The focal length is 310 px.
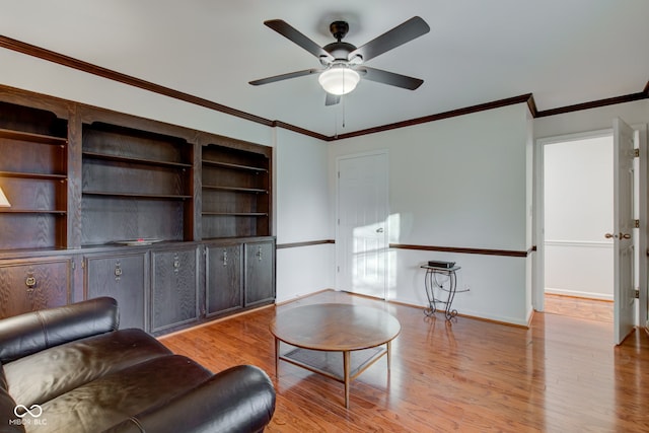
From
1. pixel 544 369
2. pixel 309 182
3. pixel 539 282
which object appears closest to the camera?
pixel 544 369

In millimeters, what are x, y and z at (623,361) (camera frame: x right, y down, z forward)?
(2393, 1162, 2504)

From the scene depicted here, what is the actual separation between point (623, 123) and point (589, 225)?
2.12m

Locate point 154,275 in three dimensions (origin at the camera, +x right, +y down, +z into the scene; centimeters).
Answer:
(-163, 56, 299)

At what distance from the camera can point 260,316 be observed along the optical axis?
3.68 meters

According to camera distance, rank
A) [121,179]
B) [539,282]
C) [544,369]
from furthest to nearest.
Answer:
1. [539,282]
2. [121,179]
3. [544,369]

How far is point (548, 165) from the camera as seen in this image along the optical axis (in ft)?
15.7

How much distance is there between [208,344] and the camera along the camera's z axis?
2893 millimetres

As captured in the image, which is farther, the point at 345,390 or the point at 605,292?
the point at 605,292

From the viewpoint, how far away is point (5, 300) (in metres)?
2.25

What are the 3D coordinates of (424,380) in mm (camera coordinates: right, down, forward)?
(714, 1175, 2234)

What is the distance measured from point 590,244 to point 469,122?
2711 mm

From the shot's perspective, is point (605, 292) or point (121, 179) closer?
point (121, 179)

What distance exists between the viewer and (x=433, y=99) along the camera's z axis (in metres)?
3.41

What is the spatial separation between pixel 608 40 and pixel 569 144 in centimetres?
277

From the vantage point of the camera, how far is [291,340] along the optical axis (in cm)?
203

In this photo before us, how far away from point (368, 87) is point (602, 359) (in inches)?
122

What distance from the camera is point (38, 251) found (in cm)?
237

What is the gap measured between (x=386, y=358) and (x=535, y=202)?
269cm

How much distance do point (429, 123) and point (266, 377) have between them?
12.1ft

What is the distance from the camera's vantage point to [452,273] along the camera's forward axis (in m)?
3.74

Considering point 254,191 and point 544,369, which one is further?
point 254,191

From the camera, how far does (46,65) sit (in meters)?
2.45
